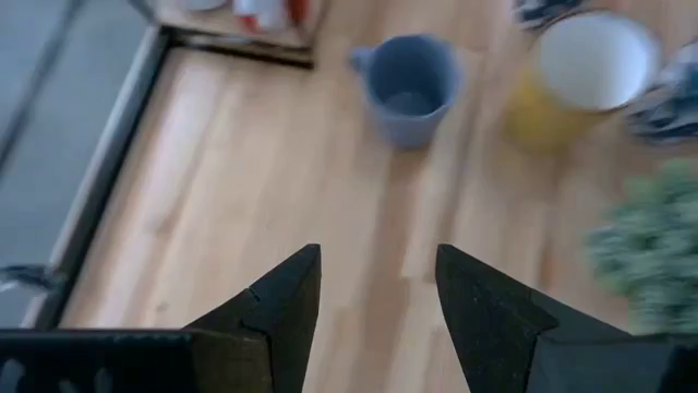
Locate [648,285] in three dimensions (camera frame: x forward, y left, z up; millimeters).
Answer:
(256, -218, -63)

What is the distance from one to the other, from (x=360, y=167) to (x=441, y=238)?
0.120 meters

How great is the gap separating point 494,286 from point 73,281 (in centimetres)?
49.3

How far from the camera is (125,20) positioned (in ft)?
5.083

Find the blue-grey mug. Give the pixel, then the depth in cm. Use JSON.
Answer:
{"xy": [410, 88], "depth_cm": 40.0}

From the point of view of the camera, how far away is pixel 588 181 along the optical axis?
1.238ft

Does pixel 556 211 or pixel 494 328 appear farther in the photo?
pixel 556 211

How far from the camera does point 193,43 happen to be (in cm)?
47.0

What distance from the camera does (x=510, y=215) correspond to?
1.240 feet

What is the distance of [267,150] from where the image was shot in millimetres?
424

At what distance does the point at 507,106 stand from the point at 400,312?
10.35 inches

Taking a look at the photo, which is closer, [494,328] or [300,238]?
[494,328]

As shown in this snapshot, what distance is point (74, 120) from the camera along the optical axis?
1.459 meters

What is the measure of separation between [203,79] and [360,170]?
0.242 meters

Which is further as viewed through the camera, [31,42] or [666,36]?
[31,42]

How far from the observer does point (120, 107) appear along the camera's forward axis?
0.440 metres

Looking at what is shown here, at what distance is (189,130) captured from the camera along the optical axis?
17.36 inches

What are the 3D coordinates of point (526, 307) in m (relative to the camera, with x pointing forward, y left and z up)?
(0.068, -0.034, -0.021)
